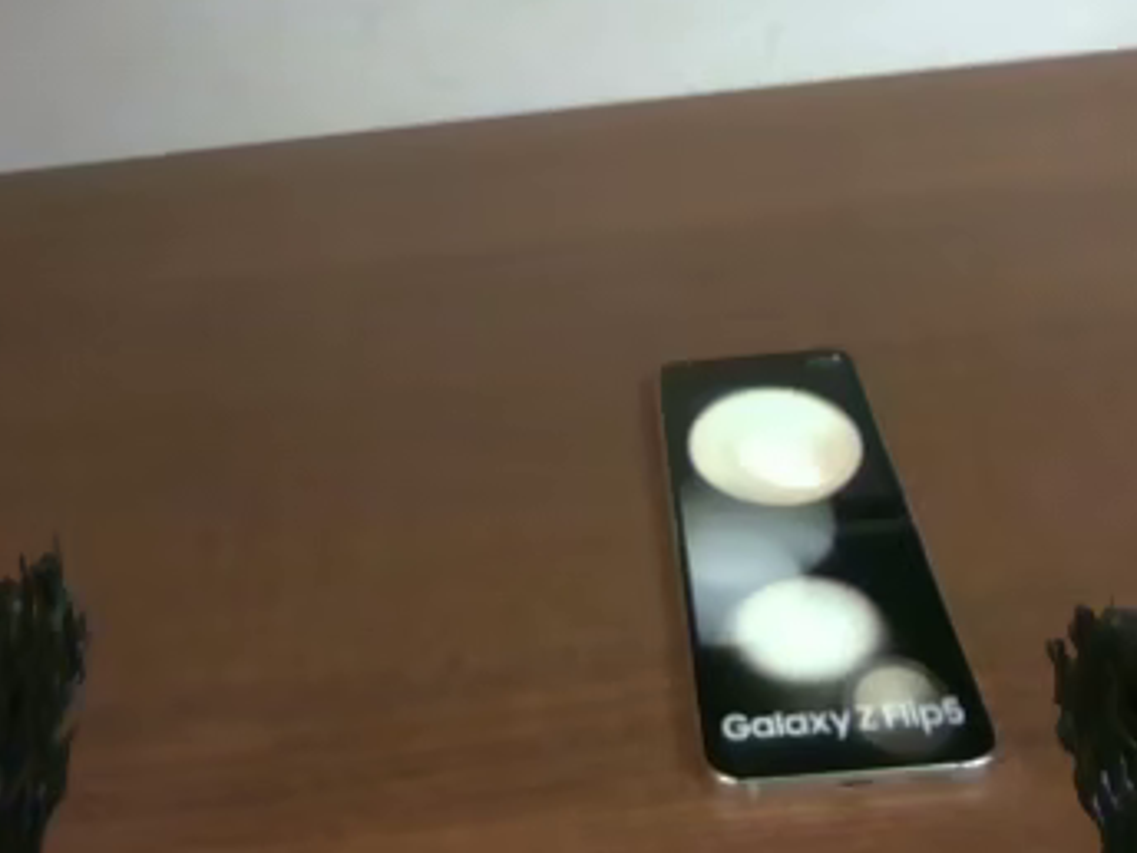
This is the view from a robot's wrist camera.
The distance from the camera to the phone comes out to 27.1 centimeters.
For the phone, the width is 7.0 centimeters.
